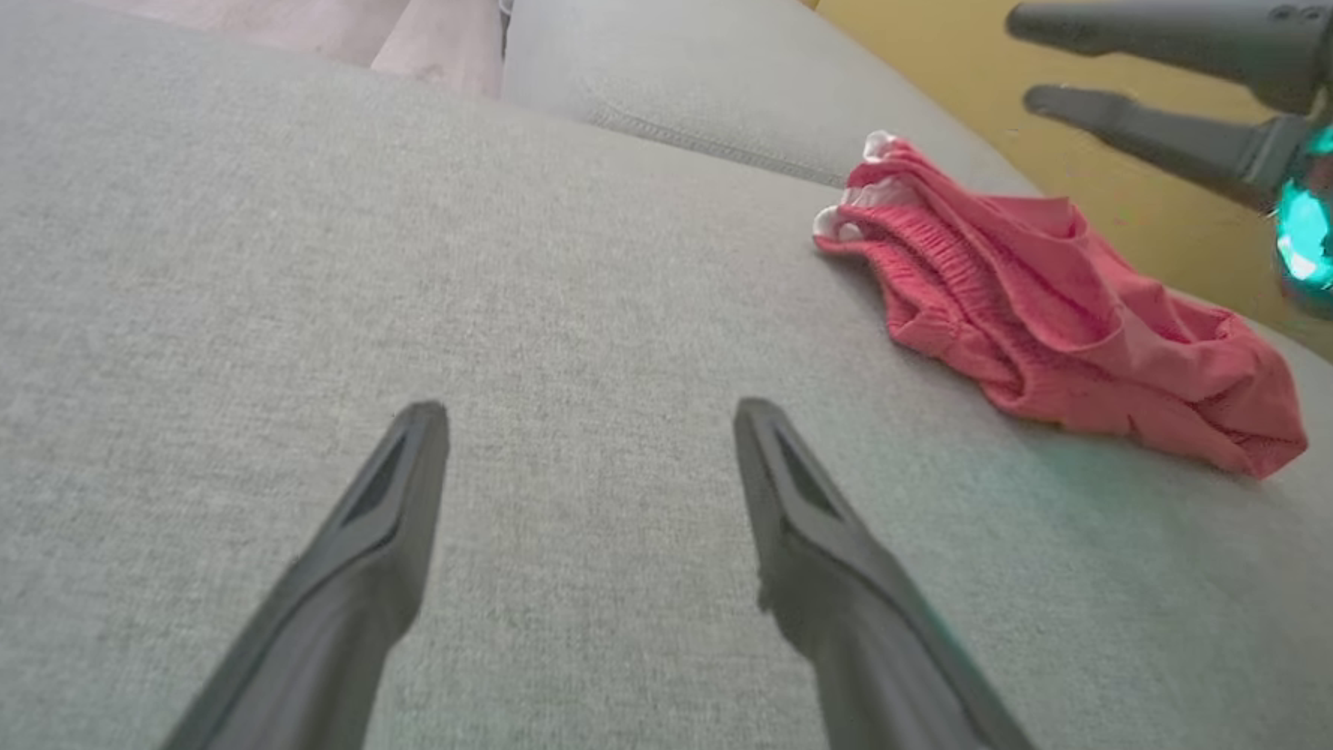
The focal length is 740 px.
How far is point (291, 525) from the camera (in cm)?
15.9
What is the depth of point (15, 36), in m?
0.30
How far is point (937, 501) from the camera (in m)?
0.23
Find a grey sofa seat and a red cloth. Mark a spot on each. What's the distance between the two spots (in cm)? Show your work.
Grey sofa seat: at (663, 50), depth: about 71.3 cm
Red cloth: at (1096, 353), depth: about 25.1 cm
Gap in the image plane: about 32.0 cm
Depth gap = 71.3 - 25.1 = 46.2 cm
Distance = sqrt(gap in the image plane^2 + depth gap^2) = sqrt(32.0^2 + 46.2^2) = 56.2 cm
